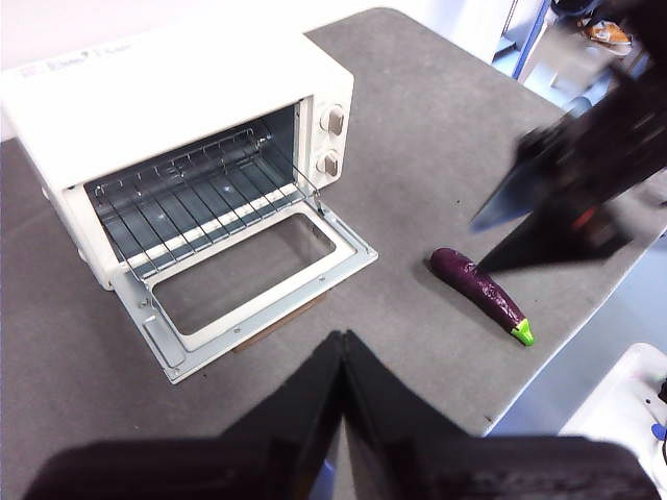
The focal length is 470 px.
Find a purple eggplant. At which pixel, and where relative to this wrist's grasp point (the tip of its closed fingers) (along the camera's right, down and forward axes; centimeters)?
(482, 295), offset (18.6, 3.0, 50.6)

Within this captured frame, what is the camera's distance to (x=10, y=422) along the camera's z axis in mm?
499

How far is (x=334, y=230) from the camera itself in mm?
648

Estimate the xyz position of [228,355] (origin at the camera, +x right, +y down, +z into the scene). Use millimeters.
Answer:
(-135, 126, 568)

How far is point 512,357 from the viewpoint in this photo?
23.68 inches

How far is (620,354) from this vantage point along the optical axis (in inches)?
24.90

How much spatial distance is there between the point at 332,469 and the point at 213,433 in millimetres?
455

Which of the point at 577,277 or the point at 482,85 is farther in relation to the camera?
the point at 482,85

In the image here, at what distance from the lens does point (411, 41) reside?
1.048 meters

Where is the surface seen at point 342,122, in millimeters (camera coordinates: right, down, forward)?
(1, -165, 607)

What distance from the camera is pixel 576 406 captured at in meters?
0.577

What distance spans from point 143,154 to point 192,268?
0.679 ft

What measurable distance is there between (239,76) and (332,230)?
0.744 feet

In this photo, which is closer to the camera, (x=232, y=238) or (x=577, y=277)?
(x=232, y=238)

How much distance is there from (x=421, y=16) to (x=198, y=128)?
0.997 meters

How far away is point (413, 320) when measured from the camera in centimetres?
62.1

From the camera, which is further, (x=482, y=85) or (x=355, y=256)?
(x=482, y=85)

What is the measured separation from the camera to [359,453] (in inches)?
3.86
